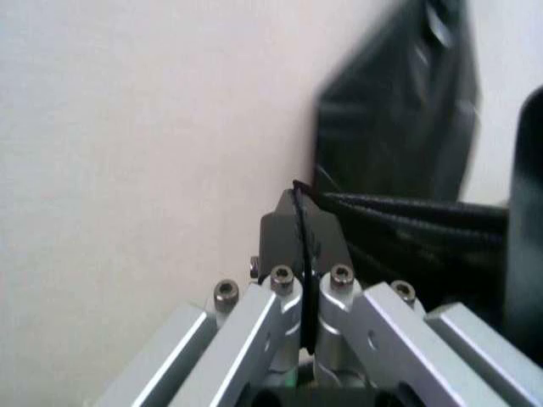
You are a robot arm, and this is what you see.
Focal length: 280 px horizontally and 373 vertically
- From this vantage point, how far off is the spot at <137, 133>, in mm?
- about 276 mm
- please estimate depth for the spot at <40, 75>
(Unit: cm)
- about 23.3 cm
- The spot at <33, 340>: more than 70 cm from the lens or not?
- no
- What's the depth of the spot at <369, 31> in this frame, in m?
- about 0.326 m
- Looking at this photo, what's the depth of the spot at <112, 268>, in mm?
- about 315 mm
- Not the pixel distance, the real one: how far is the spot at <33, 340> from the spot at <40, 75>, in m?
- about 0.225 m
